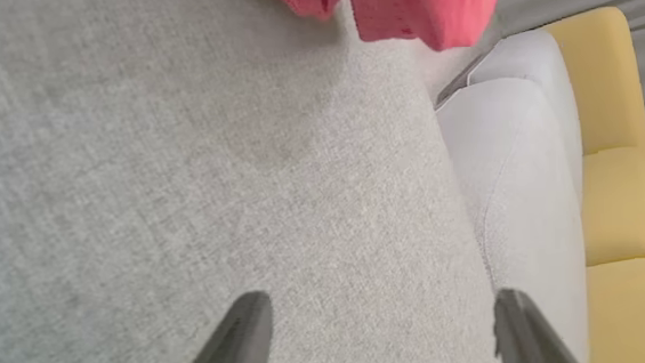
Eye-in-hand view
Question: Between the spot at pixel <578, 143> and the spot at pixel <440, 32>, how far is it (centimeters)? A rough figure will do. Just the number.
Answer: 214

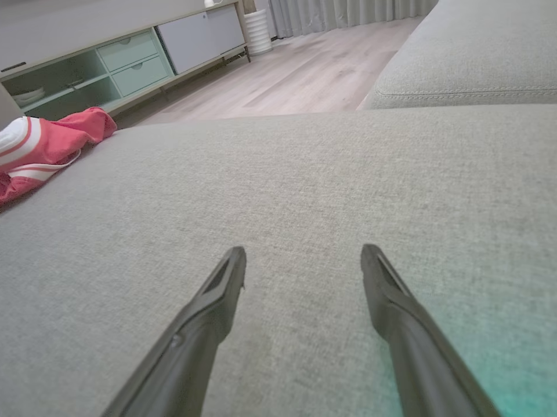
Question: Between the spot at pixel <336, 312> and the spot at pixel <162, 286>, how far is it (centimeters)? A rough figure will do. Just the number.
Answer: 9

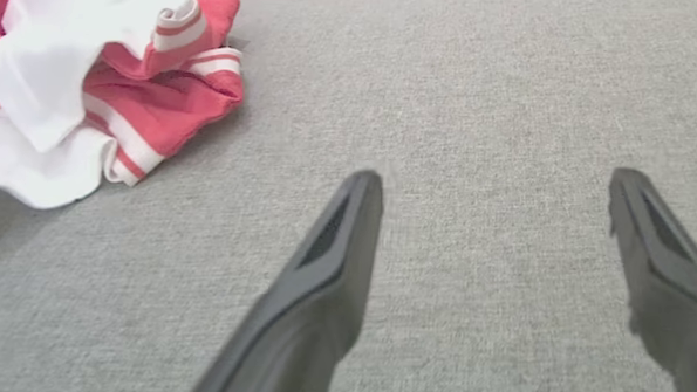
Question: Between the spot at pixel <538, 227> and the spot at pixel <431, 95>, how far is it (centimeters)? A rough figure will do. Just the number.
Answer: 10

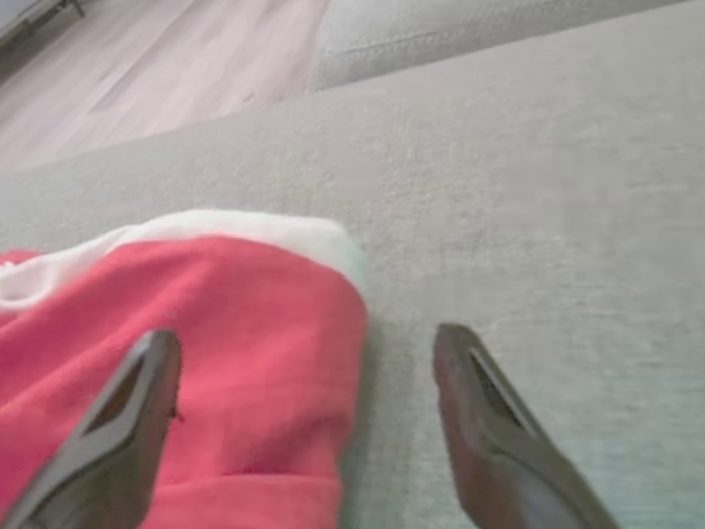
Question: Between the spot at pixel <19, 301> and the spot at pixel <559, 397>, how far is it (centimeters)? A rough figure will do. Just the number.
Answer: 13

